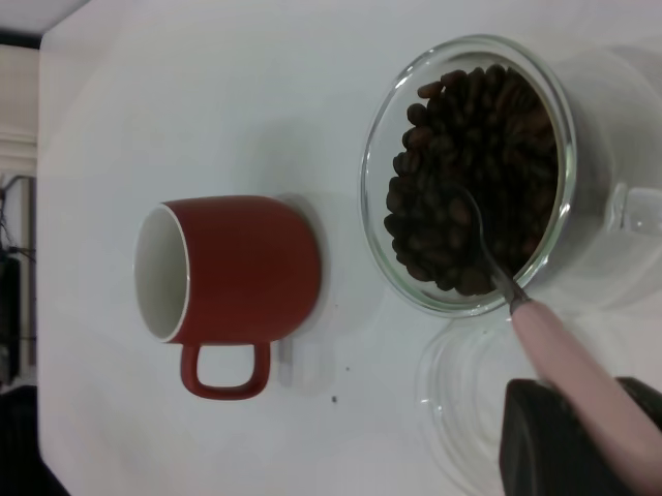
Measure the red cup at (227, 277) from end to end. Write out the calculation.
Physical size ~ 12.4 cm
Edge pixels: (227, 196), (227, 399)
Size in pixels = 399 - 196 = 203 px
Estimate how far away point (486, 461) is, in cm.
29.2
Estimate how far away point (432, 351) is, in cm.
31.6
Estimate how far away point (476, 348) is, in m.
0.294
